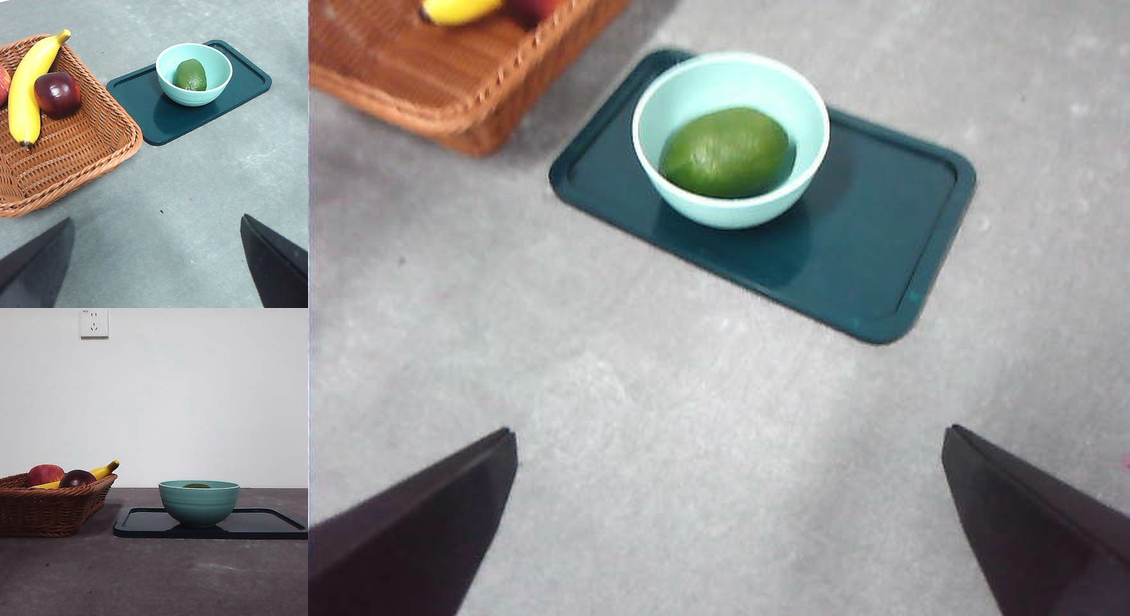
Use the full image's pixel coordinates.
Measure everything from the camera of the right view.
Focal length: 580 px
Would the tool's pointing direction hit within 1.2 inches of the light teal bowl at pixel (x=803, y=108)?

no

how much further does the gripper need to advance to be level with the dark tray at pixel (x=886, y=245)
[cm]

26.7 centimetres

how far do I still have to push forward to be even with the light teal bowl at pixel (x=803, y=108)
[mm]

289 millimetres

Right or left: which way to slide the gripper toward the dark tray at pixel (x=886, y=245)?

right

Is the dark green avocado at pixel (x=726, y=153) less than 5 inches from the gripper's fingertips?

no

